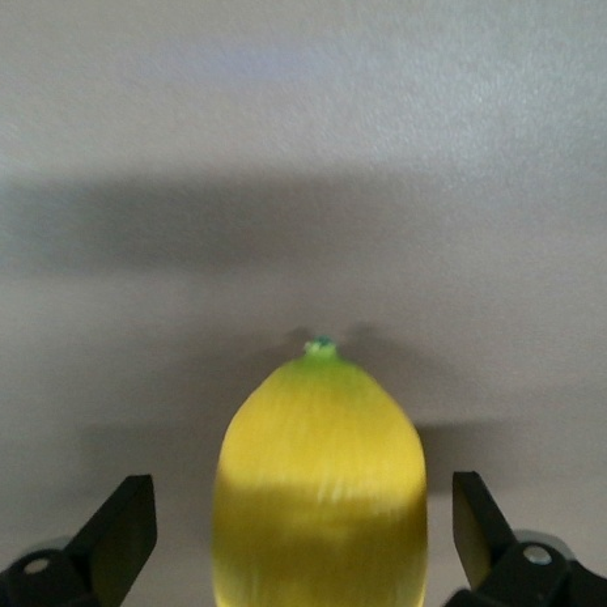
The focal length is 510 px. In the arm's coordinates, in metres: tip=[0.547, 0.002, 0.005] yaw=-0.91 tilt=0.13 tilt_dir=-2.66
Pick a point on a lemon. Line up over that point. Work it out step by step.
Lemon: pixel (322, 527)
Spot straight below the gripper: (306, 466)
Error right in the picture ≈ 0.008 m
Error up in the picture ≈ 0.019 m, ignoring height (the point only appears below the landing spot because of the viewpoint)
Picture right, in the arm's axes = (cos(yaw), sin(yaw)) = (cos(-0.91), sin(-0.91)) = (0.614, -0.790)
Picture up, in the arm's axes = (-sin(yaw), cos(yaw)) = (0.790, 0.614)
Move = error right · picture right + error up · picture up = 0.008 · (0.614, -0.790) + 0.019 · (0.790, 0.614) = (0.020, 0.005) m
Target = tip + move = (0.547, 0.002) + (0.020, 0.005) = (0.567, 0.007) m
Length of the move = √(0.020² + 0.005²) = 0.021 m
Lined up before the move (within 0.02 m)? 0.021 ≥ 0.02, so no
